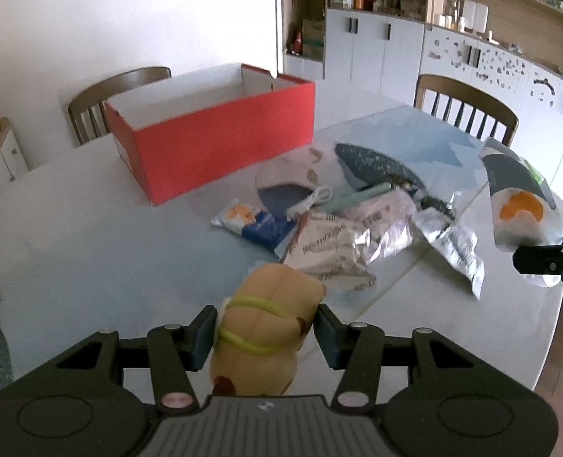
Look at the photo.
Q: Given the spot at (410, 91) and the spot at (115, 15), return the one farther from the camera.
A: the spot at (410, 91)
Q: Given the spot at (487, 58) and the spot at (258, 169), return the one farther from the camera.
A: the spot at (487, 58)
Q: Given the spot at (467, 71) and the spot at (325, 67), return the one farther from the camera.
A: the spot at (325, 67)
